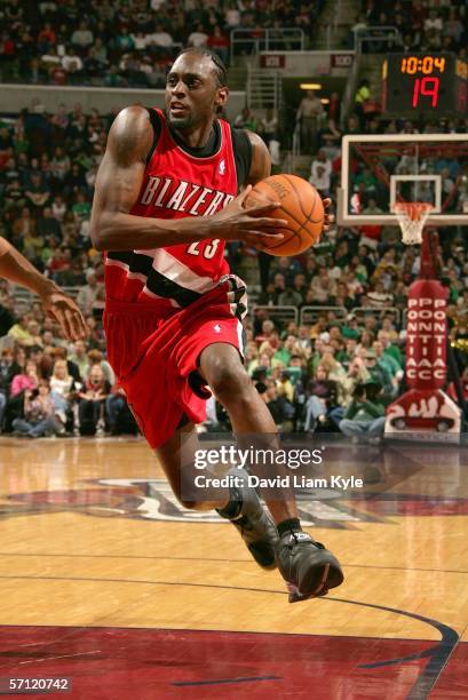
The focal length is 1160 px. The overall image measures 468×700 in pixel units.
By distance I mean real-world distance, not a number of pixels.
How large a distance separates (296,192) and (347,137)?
10.6 metres

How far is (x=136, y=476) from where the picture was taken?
11.2m

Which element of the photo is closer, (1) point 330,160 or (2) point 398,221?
(2) point 398,221

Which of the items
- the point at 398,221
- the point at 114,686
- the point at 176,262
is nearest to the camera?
the point at 114,686

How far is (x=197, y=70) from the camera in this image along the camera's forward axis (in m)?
4.80

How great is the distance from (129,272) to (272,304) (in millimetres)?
14029

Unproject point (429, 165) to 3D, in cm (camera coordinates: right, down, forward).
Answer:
(290, -274, 1712)

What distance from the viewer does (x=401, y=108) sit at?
1433 cm

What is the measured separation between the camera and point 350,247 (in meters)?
19.9

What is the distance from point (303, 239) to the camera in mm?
4734

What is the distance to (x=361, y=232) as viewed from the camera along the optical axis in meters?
20.3

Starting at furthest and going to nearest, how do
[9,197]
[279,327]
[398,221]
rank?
1. [9,197]
2. [279,327]
3. [398,221]

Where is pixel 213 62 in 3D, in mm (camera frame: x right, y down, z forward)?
(-88, -1223, 4910)

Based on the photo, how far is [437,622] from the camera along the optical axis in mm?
5199

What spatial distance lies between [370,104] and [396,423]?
32.4 feet

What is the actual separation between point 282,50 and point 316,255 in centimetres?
640

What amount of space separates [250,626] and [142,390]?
114cm

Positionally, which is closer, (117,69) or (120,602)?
(120,602)

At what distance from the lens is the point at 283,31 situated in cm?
2438

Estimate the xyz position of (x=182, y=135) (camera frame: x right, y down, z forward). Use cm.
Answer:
(-22, -92, 497)

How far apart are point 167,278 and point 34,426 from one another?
36.8 feet

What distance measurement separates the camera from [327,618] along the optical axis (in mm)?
5316

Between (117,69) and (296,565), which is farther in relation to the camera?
(117,69)
